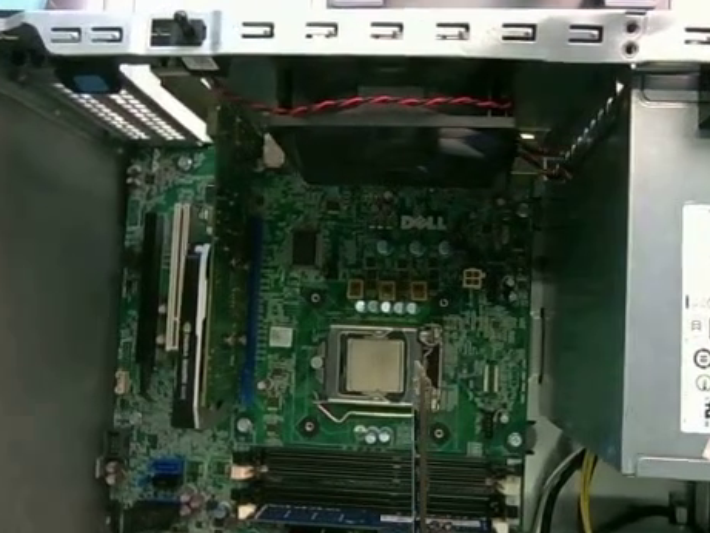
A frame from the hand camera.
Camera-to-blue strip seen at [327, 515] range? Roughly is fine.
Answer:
about 33cm
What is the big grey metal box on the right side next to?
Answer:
It is next to the green circuit board.
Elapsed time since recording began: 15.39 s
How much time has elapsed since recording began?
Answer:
15.39 seconds have elapsed since recording began.
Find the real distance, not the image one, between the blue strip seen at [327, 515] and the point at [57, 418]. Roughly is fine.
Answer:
about 15cm
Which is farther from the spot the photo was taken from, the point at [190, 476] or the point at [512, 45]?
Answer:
the point at [190, 476]
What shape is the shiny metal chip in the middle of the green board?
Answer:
It is roughly square.
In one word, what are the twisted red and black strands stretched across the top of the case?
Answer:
Wires
